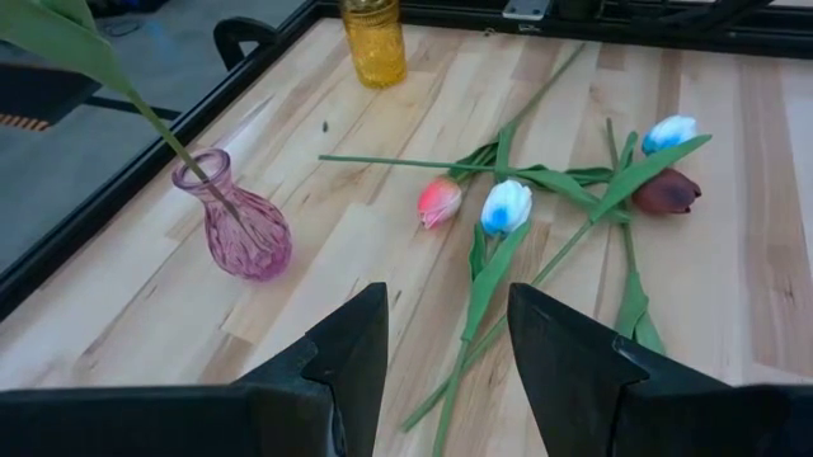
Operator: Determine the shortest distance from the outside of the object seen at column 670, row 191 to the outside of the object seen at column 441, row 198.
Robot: About 5.3 inches
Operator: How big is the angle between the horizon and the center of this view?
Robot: About 52°
